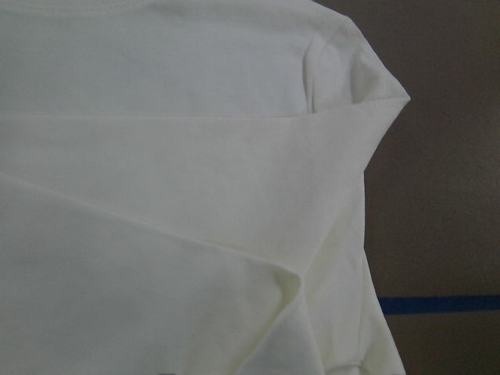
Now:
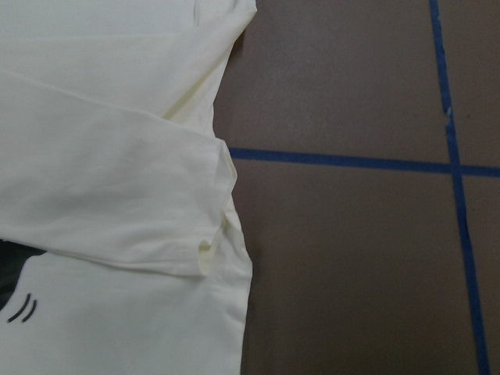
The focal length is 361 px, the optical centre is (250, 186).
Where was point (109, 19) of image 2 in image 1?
[193, 88]
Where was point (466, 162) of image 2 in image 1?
out of view
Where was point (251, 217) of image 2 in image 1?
out of view
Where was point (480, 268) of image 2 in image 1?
out of view
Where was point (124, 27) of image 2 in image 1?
[217, 104]
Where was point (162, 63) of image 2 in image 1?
[279, 166]
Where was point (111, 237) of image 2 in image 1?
out of view
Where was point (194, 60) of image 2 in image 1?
[324, 163]
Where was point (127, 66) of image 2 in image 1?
[232, 172]
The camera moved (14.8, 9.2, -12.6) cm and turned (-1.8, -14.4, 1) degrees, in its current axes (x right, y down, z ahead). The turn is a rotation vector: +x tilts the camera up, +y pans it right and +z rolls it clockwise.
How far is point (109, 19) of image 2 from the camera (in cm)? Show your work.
In image 1: (193, 88)
Lens distortion: small
Without the rotation = (193, 88) rotated by (1.8, 14.4, -1) degrees = (282, 77)
Shift in x = 282 - 109 = 173 px
Pixels from centre = 282 - 250 = 32 px
Depth = (focal length × move right - pixels from centre × move ahead) / shift = (361 × 14.8 - 32 × (-12.6)) / 173 = (5342.8 - (-403.2)) / 173 = 5746 / 173 = 33.2 cm
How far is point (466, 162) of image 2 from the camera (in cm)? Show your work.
In image 1: out of view, so can't triangulate
Estimated depth ≈ 33.5 cm
